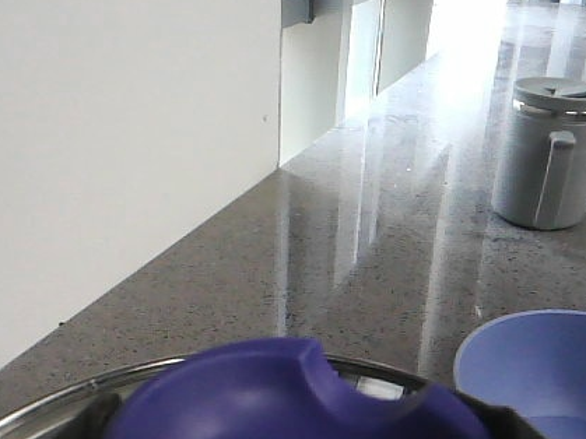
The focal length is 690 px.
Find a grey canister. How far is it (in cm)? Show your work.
Position in the image: (558, 118)
Opposite edges: (534, 227), (565, 79)
Size in the image = √((565 − 534)² + (227 − 79)²) = 151 px
True size ≈ 14.0 cm
Depth = focal length × true size / size in the image = 690 × 14.0 / 151 = 64.0 cm
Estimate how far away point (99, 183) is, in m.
0.470
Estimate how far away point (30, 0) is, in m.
0.379
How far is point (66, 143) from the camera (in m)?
0.430
